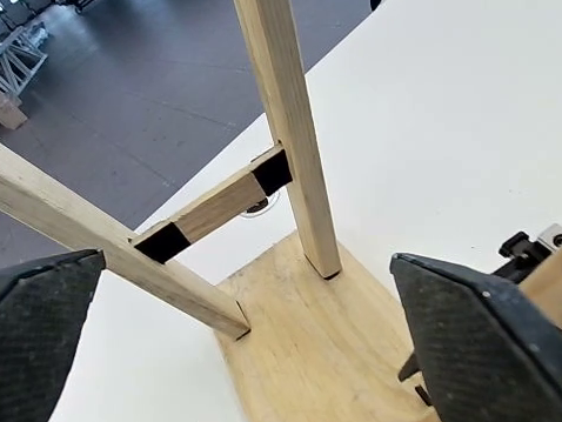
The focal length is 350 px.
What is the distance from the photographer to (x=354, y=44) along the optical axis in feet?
1.894

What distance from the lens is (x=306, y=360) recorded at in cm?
26.7

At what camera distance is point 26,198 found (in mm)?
146

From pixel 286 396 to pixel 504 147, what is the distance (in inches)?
11.55

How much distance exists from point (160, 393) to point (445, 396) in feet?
0.964

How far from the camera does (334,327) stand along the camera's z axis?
278 mm

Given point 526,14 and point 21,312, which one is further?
point 526,14

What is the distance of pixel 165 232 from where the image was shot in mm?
218

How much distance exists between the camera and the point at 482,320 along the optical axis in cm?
6.4

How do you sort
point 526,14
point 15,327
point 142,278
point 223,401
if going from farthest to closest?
point 526,14 > point 223,401 > point 142,278 > point 15,327

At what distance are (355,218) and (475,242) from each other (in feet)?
0.338

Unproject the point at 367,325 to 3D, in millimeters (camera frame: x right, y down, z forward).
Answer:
(66, 88, 271)

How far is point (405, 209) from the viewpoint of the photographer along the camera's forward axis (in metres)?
0.340

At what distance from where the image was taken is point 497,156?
1.125 feet

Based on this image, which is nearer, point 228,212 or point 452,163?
point 228,212

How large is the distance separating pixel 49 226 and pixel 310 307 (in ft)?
0.674

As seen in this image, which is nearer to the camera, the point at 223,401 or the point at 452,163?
the point at 223,401

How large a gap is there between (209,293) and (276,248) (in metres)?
0.104

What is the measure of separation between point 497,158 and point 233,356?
295 millimetres

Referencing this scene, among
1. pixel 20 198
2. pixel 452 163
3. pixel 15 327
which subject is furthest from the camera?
pixel 452 163

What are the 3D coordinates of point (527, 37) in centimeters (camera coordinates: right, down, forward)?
(27.5, -19.3, 43.9)

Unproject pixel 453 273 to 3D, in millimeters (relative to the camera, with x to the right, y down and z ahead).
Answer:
(36, 13, 76)

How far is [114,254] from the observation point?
190 millimetres
